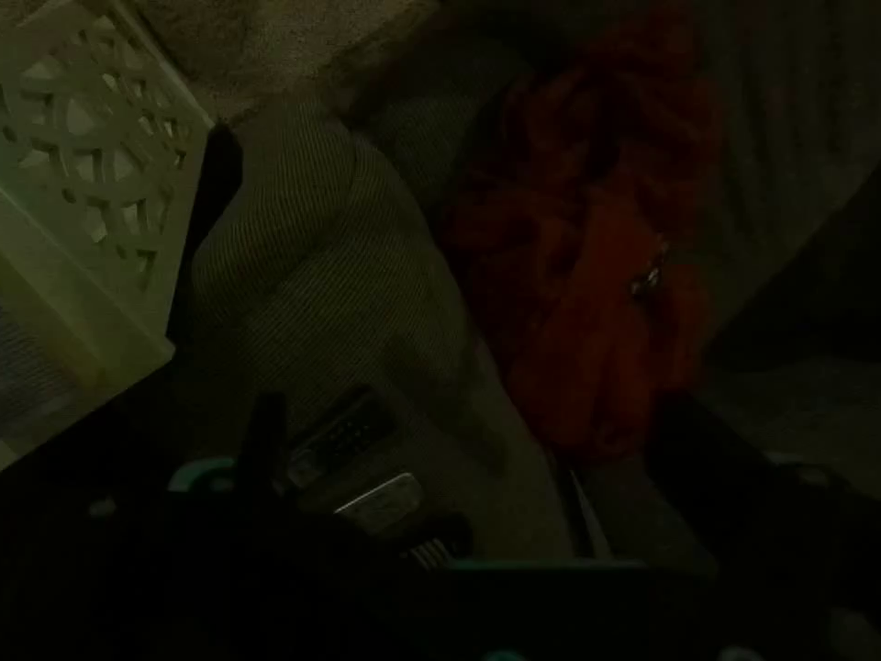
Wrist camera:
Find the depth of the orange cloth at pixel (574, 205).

roughly 75.1cm

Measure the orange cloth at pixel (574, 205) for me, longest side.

roughly 46.3cm

